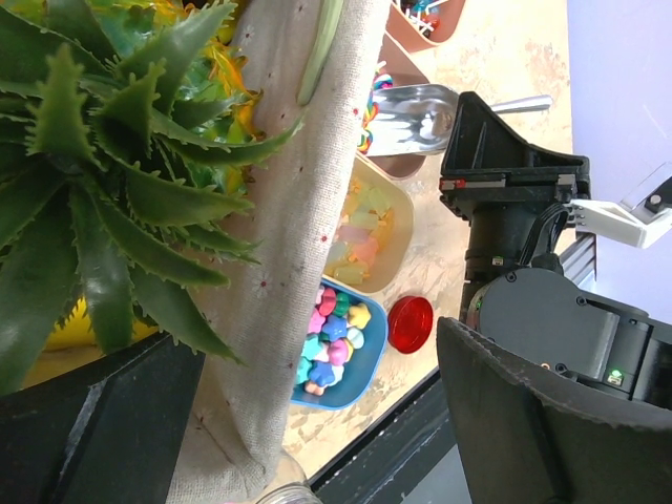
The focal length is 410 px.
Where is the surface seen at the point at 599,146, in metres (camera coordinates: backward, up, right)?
(-0.659, 0.177, 0.417)

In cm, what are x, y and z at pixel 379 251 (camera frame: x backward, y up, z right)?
(-38.1, 0.4, 3.4)

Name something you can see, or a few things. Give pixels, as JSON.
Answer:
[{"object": "gummies", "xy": [362, 236]}]

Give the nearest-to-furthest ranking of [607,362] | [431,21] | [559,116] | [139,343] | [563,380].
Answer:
[563,380], [139,343], [607,362], [431,21], [559,116]

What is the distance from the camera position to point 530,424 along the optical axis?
76 millimetres

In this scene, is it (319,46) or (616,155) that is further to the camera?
(616,155)

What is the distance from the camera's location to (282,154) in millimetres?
172

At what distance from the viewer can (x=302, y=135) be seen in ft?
0.528

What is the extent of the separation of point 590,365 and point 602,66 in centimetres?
59.7

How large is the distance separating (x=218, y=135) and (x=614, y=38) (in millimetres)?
676

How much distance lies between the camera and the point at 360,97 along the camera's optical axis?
0.483ft

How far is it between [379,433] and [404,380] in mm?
65

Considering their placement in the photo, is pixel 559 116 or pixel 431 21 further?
pixel 559 116

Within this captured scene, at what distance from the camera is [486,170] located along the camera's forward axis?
0.967 ft

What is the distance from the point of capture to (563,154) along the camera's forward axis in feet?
0.901

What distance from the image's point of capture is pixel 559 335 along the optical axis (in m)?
0.201

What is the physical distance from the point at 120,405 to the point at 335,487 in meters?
0.402

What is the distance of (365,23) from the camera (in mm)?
145
